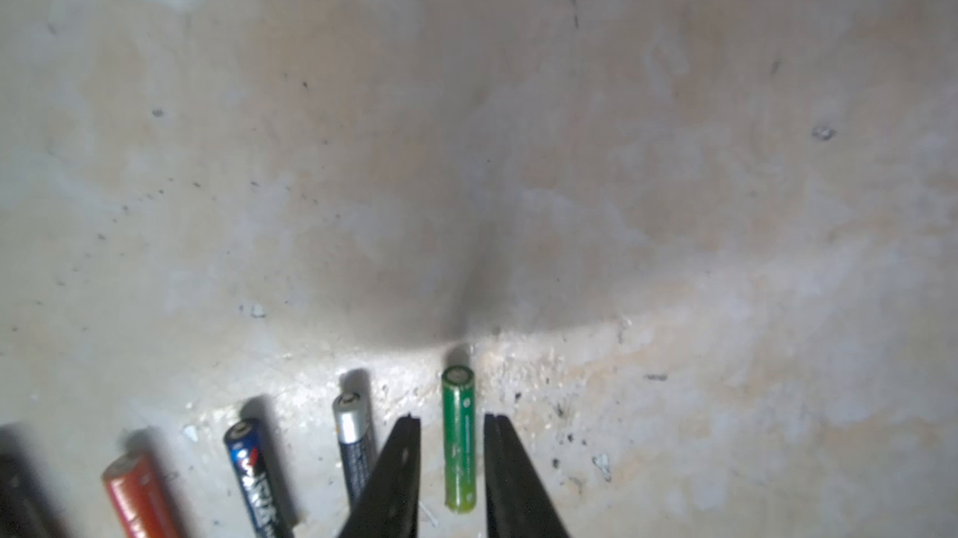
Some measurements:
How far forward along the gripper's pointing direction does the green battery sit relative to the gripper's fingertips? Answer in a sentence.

The forward offset of the green battery from the gripper's fingertips along the approach axis is 1.2cm.

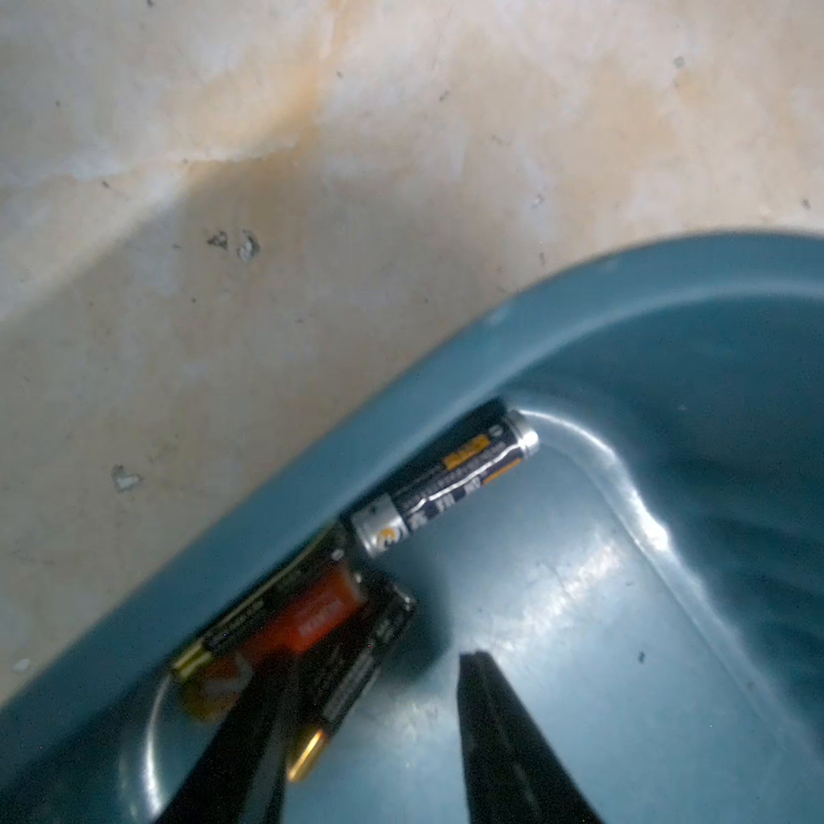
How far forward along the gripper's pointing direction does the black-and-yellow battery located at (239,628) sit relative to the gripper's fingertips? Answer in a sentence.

The forward offset of the black-and-yellow battery located at (239,628) from the gripper's fingertips along the approach axis is 0.6cm.

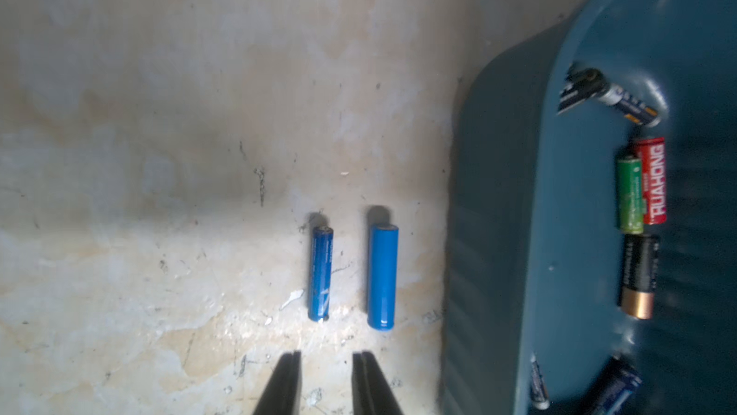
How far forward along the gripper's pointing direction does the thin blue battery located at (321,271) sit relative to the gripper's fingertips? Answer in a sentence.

The forward offset of the thin blue battery located at (321,271) from the gripper's fingertips along the approach axis is 5.1cm.

